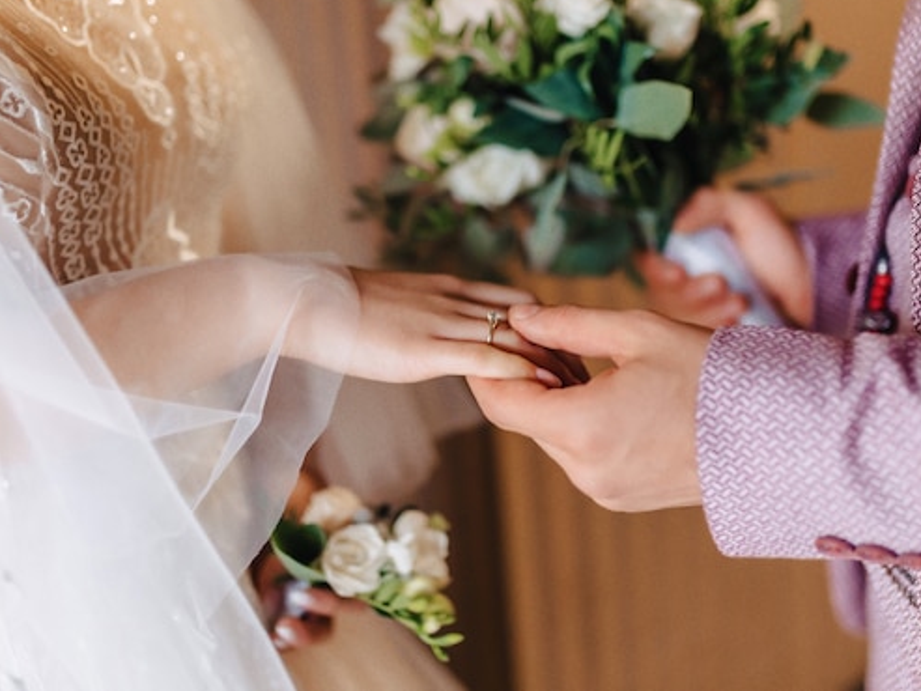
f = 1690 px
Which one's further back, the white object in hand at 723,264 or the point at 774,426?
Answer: the white object in hand at 723,264
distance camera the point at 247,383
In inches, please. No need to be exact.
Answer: 36 inches
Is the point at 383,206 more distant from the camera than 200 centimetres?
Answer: no
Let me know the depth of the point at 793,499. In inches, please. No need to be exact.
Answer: 33 inches
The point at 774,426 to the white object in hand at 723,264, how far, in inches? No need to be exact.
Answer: 17 inches
